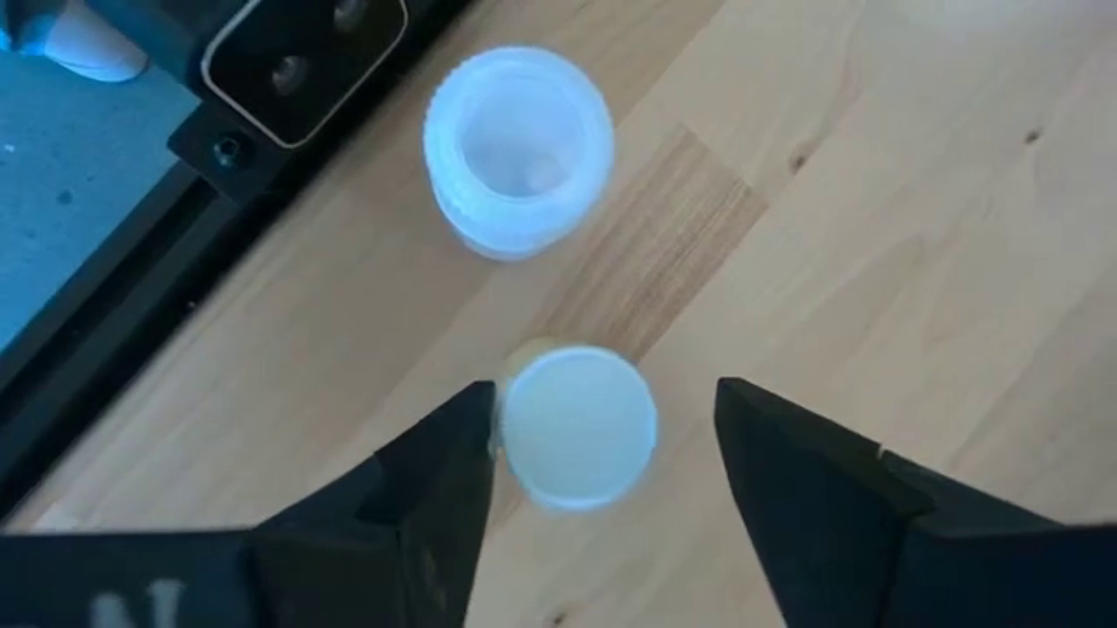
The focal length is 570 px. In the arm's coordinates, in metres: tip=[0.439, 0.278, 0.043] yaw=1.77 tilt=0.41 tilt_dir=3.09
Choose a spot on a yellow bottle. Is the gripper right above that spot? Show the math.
Yellow bottle: at (580, 428)
Spot straight below the gripper: (612, 410)
Gap right in the image ≈ -0.008 m
Gap up in the image ≈ 0.000 m
Image right, in the arm's axes = (cos(yaw), sin(yaw)) = (cos(1.77), sin(1.77)) = (-0.198, 0.980)
Image up, in the arm's axes = (-sin(yaw), cos(yaw)) = (-0.980, -0.198)
Move = gap right × image right + gap up × image up = -0.008 × (-0.198, 0.980) + 0.000 × (-0.980, -0.198) = (0.002, -0.008) m
Target = tip + move = (0.439, 0.278) + (0.002, -0.008) = (0.441, 0.270) m
Distance to move = √(0.002² + (-0.008)²) = 0.008 m
Lined up (within 0.02 m)? 0.008 < 0.02, so yes
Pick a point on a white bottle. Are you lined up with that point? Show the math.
White bottle: at (517, 149)
Spot straight below the gripper: (612, 410)
Gap right in the image ≈ -0.019 m
Gap up in the image ≈ 0.044 m
Image right, in the arm's axes = (cos(yaw), sin(yaw)) = (cos(1.77), sin(1.77)) = (-0.198, 0.980)
Image up, in the arm's axes = (-sin(yaw), cos(yaw)) = (-0.980, -0.198)
Move = gap right × image right + gap up × image up = -0.019 × (-0.198, 0.980) + 0.044 × (-0.980, -0.198) = (-0.039, -0.027) m
Target = tip + move = (0.439, 0.278) + (-0.039, -0.027) = (0.400, 0.251) m
Distance to move = √((-0.039)² + (-0.027)²) = 0.047 m
Lined up (within 0.02 m)? 0.047 ≥ 0.02, so no
